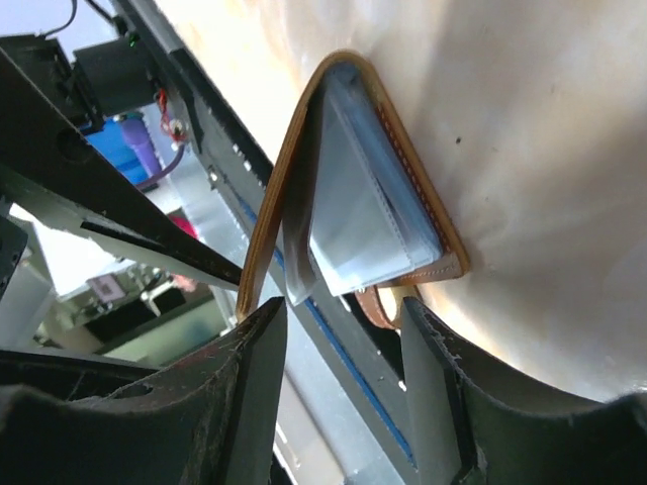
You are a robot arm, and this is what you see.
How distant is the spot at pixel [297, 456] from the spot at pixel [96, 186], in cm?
56.9
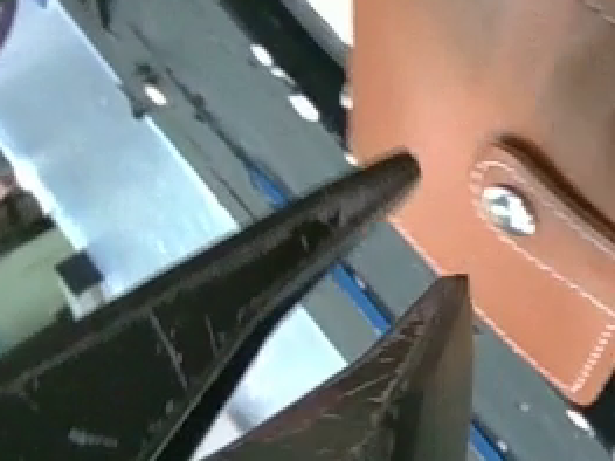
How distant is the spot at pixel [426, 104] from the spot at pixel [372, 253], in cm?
12.2
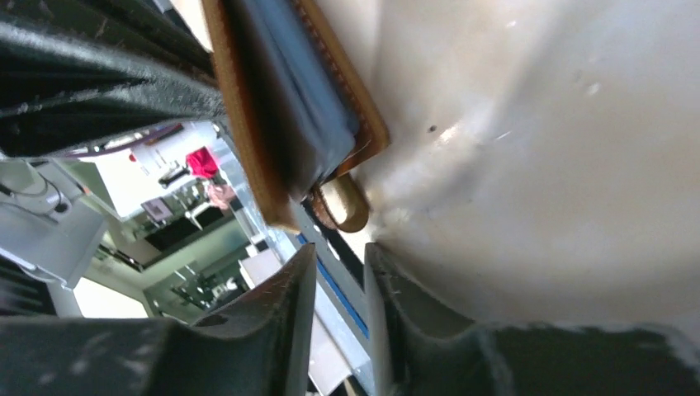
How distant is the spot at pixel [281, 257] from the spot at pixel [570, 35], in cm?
58.0
